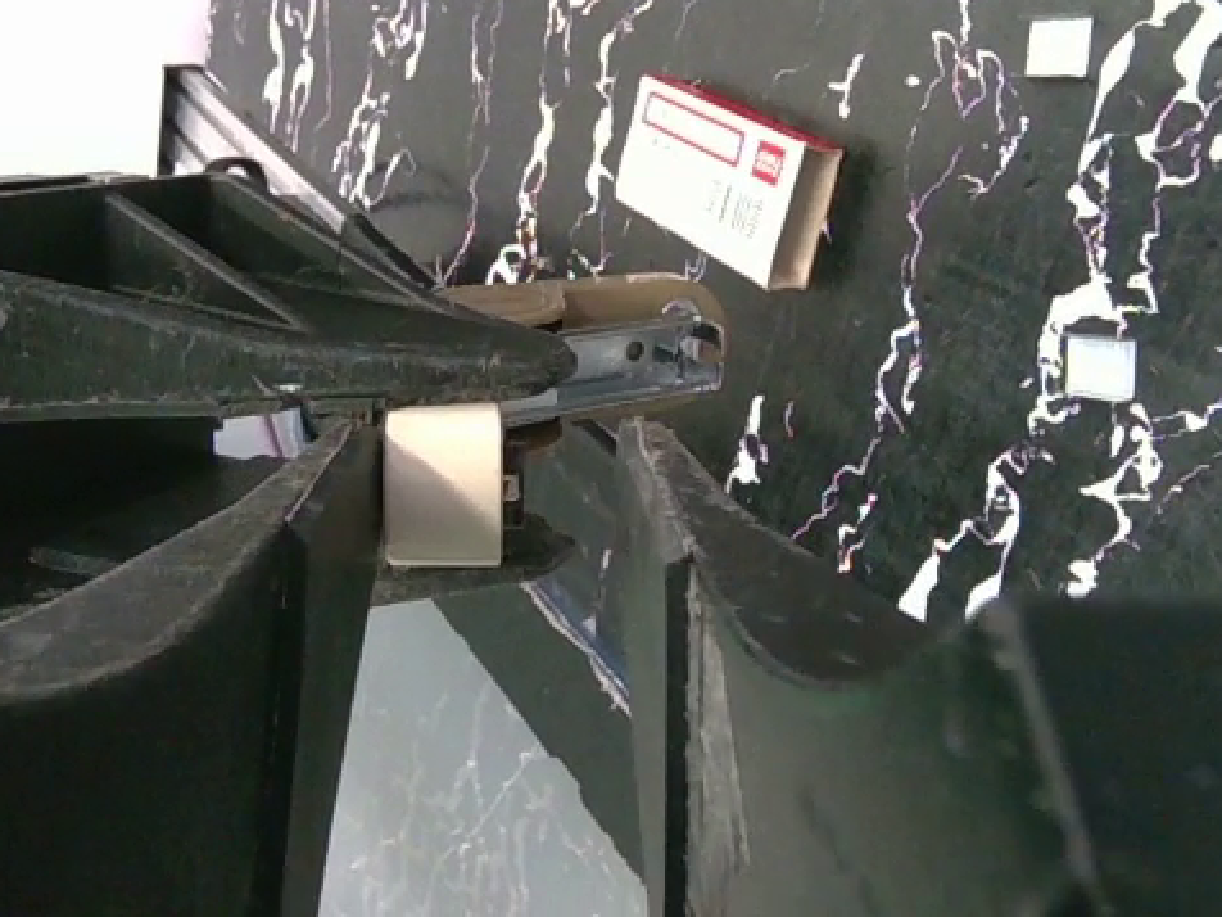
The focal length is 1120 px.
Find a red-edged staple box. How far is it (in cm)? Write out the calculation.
Position in the image: (725, 173)
Opposite edges: (696, 247), (753, 112)
Apparent size = √((753 − 696)² + (247 − 112)²) = 147 px
Real size ≈ 3.9 cm
Distance from the camera = focal length × real size / apparent size = 1120 × 3.9 / 147 = 29.7 cm
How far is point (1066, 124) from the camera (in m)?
0.23
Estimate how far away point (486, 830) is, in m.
0.45
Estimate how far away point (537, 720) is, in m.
0.41
